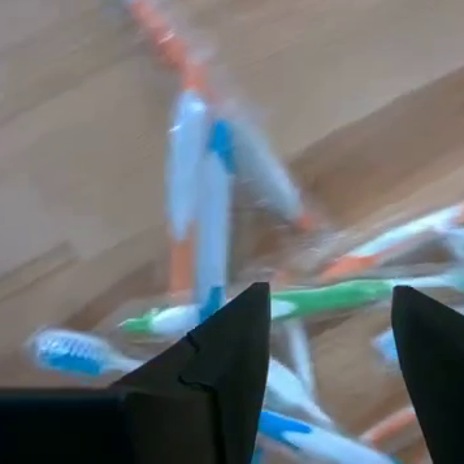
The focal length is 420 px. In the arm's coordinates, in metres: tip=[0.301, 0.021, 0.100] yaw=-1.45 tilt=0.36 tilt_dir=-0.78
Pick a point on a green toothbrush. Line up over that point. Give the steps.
Green toothbrush: at (354, 295)
Spot straight below the gripper: (259, 251)
Offset right in the picture ≈ 0.043 m
Offset up in the picture ≈ -0.021 m
Picture right, in the arm's axes = (cos(yaw), sin(yaw)) = (cos(-1.45), sin(-1.45)) = (0.121, -0.993)
Picture up, in the arm's axes = (-sin(yaw), cos(yaw)) = (0.993, 0.121)
Move = offset right · picture right + offset up · picture up = 0.043 · (0.121, -0.993) + (-0.021) · (0.993, 0.121) = (-0.016, -0.045) m
Target = tip + move = (0.301, 0.021) + (-0.016, -0.045) = (0.285, -0.024) m
Distance to move = √((-0.016)² + (-0.045)²) = 0.048 m
Lined up before the move (within 0.02 m)? 0.048 ≥ 0.02, so no
